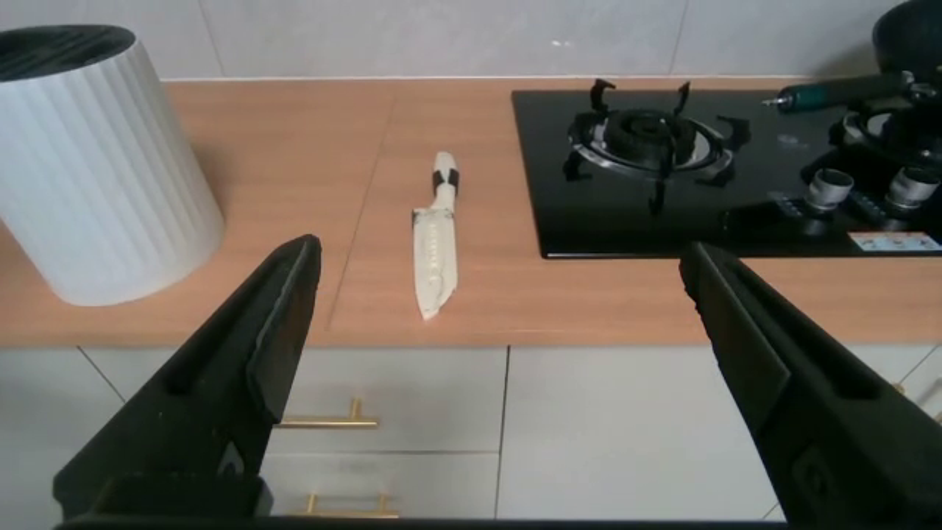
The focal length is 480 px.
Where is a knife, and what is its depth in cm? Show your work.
Position in the image: (437, 255)
Edge pixels: (412, 235), (455, 236)
Size in pixels = √((455 − 412)² + (236 − 235)²) = 43 px
Actual size ≈ 4.2 cm
Distance from the camera = focal length × actual size / size in pixels = 480 × 4.2 / 43 = 46.9 cm
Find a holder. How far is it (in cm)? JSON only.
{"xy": [96, 170], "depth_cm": 35.2}
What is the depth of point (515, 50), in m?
0.799
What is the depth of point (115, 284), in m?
0.397
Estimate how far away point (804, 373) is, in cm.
8.1
